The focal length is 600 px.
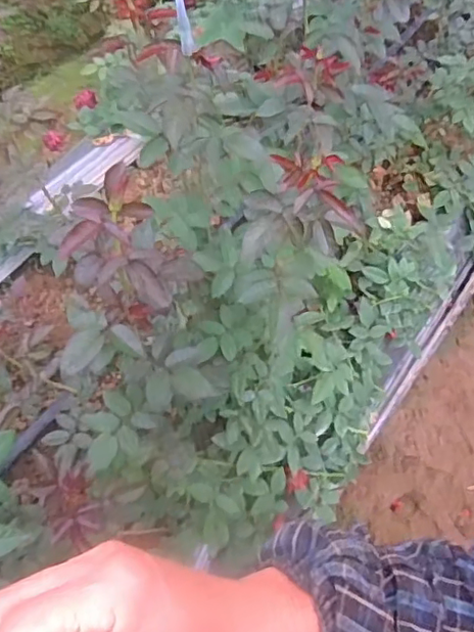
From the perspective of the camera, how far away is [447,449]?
134.3cm

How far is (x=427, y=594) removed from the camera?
27.4cm

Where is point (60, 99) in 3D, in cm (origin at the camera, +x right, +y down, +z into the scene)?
(-58.9, -72.3, 200.0)

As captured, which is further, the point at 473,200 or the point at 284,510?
the point at 473,200

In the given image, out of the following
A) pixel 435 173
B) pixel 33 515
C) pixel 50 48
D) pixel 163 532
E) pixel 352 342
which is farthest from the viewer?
pixel 50 48

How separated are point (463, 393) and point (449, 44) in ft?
2.607

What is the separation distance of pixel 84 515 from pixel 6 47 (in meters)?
1.643

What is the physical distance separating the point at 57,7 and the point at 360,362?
5.112 feet

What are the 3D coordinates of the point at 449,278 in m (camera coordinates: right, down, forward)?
(0.425, -0.075, 1.200)

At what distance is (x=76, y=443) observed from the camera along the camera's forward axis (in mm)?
828

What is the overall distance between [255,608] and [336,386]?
2.634 feet

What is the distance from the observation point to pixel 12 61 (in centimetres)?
187.7

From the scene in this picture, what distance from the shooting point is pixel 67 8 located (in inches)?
75.80

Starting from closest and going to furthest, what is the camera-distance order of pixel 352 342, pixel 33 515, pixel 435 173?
1. pixel 33 515
2. pixel 352 342
3. pixel 435 173

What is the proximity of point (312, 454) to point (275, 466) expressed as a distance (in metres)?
0.084

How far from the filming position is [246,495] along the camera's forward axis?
1.044m

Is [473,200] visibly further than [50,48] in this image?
No

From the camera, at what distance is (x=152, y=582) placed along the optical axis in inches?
9.24

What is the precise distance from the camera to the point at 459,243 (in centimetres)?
135.7

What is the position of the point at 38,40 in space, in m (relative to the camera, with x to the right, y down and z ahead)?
(-0.635, -0.880, 1.906)

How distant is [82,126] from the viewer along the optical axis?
1.405 m

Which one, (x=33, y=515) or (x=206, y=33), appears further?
(x=206, y=33)

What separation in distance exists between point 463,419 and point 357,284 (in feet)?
1.471
